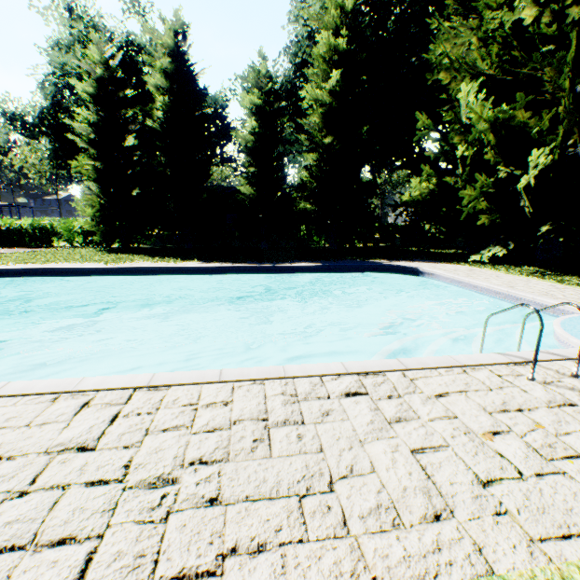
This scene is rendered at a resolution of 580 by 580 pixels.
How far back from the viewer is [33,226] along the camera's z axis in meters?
21.0

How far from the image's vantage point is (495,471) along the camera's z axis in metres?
2.42

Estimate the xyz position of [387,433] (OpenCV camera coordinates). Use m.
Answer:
(0.94, 1.38, 2.86)

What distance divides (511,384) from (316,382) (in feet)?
8.09

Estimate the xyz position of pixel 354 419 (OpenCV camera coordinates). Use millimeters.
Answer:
(669, 1332, 3063)

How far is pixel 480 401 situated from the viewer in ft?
11.1

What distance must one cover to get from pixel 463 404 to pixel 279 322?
9993 mm

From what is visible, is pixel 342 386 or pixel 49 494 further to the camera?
pixel 342 386

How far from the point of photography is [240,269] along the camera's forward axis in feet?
44.2

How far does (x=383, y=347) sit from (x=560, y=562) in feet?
24.9

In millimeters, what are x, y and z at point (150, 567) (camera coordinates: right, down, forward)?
(-811, 1617, 1740)

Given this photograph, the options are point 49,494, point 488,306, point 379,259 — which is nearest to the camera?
point 49,494

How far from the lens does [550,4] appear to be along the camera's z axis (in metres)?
11.5

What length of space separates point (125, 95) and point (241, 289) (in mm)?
14943

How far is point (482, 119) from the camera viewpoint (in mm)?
12051

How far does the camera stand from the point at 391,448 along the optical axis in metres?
2.66

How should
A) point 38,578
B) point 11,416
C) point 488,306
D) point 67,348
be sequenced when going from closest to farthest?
point 38,578 < point 11,416 < point 488,306 < point 67,348

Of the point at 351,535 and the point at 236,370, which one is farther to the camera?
the point at 236,370

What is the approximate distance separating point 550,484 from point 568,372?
254 cm

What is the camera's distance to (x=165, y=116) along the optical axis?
724 inches

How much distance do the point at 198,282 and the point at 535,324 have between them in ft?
39.0

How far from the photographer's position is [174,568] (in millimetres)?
1736

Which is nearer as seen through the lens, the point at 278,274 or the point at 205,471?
the point at 205,471
